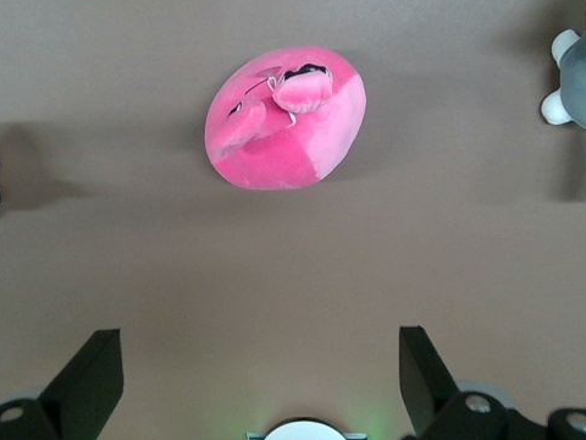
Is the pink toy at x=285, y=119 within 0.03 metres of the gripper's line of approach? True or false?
false
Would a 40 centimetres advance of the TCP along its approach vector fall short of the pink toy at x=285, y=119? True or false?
false
